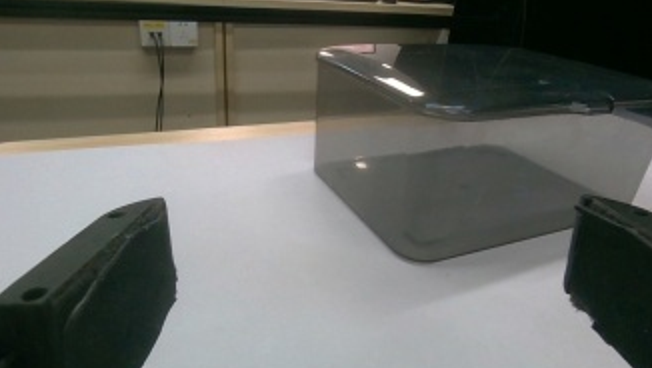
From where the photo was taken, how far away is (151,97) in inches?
55.06

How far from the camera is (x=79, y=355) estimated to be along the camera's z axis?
0.202ft

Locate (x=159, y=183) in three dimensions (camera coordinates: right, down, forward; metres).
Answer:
(-0.131, -0.001, 0.338)

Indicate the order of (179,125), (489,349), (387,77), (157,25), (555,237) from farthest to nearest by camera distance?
(179,125), (157,25), (555,237), (387,77), (489,349)

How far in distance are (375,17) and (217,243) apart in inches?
47.27

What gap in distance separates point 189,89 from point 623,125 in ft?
4.473

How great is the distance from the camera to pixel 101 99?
134.6 centimetres

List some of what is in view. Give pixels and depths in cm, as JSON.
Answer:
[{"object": "wall socket", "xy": [169, 33], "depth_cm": 132.5}]

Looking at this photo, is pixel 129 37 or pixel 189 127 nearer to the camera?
pixel 129 37

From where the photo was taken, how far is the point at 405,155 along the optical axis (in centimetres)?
25.3

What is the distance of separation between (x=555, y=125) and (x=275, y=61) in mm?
1403

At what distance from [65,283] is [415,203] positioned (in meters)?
0.213

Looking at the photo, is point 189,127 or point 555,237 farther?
point 189,127

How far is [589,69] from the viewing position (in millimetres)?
340

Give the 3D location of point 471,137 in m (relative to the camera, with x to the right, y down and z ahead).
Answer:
(0.079, -0.026, 0.236)

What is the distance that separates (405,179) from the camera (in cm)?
25.6

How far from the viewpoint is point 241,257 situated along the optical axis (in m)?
0.261

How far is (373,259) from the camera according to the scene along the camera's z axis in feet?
0.884
